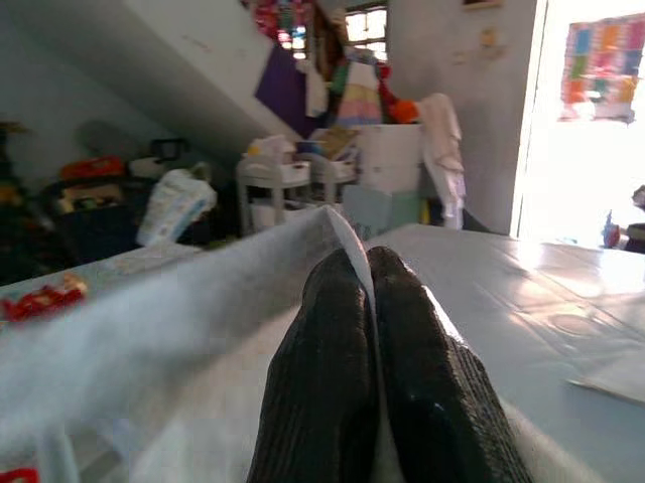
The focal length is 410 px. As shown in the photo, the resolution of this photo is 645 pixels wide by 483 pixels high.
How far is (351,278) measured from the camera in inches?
2.98

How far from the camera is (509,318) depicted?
472 mm

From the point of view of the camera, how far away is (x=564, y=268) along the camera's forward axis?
0.641m

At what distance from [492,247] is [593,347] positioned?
39.0 cm

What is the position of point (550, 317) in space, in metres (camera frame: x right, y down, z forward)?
(0.270, 0.092, 0.475)

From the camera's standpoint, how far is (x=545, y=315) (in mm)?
480

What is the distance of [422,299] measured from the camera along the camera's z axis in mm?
70

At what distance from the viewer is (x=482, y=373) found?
6.4 cm

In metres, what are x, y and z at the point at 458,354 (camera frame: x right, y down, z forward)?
(0.021, 0.018, 0.062)

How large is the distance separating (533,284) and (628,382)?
253 millimetres

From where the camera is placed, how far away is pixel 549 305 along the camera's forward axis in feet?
1.666

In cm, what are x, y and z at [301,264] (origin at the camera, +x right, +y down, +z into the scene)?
(-0.4, 0.6, 9.9)

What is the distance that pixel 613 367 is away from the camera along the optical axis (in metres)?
0.365

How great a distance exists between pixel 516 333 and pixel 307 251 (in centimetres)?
41.4

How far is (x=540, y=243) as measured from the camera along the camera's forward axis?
80.5cm

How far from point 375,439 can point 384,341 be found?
0.046 feet

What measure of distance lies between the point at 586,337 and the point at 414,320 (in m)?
0.460
